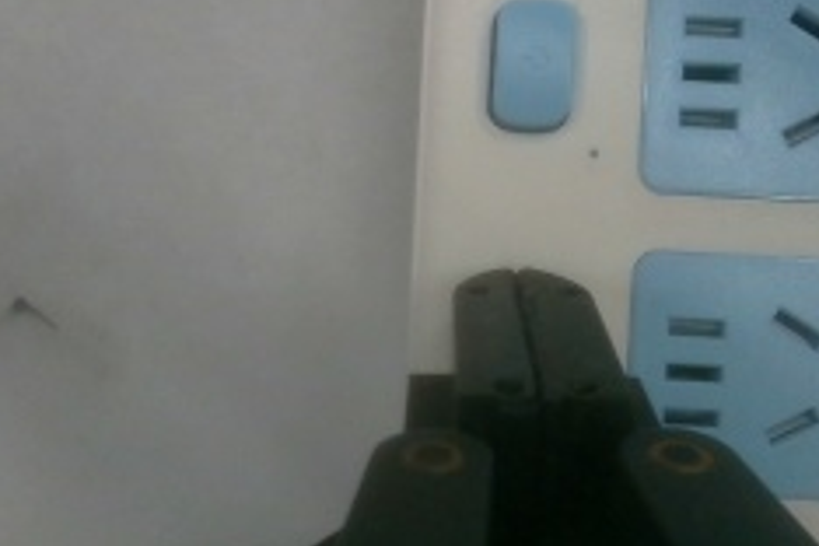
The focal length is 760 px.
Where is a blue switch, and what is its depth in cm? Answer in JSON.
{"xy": [533, 64], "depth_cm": 10.6}
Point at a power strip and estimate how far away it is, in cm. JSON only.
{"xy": [673, 43], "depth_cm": 10.6}
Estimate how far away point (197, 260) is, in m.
0.139
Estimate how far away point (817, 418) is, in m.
0.106
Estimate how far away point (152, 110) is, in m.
0.138
